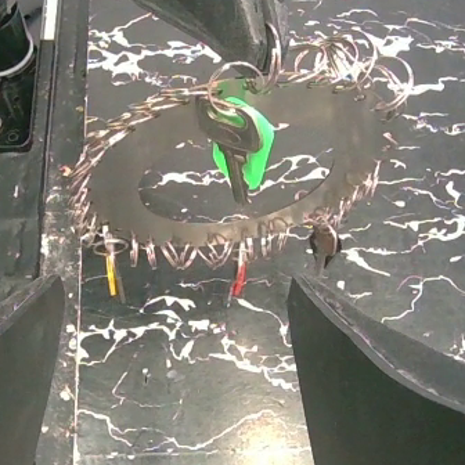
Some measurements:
> So how far away from us is the green key at pixel [258, 159] in this picture?
In camera coordinates, the green key at pixel [258, 159] has a depth of 18.5 cm.
> Please check if the fingers are aligned to the green key at pixel [258, 159] within 4 cm. Answer yes or no.
yes
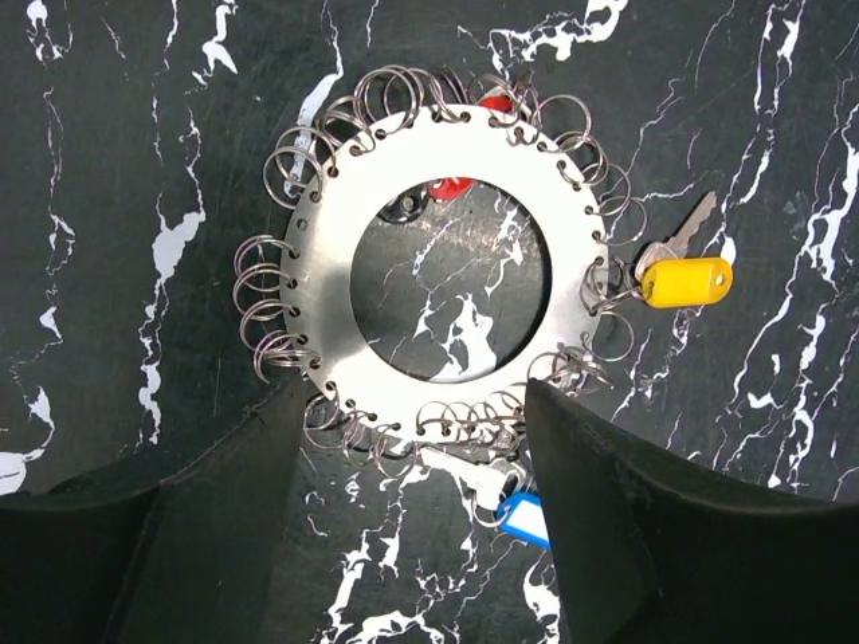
> So how far away from us is the yellow key at pixel [673, 282] in this picture?
In camera coordinates, the yellow key at pixel [673, 282] has a depth of 23.6 cm.
> Please check if the fingers are aligned to the red key at pixel [451, 188] within 3 cm. Answer yes or no.
yes
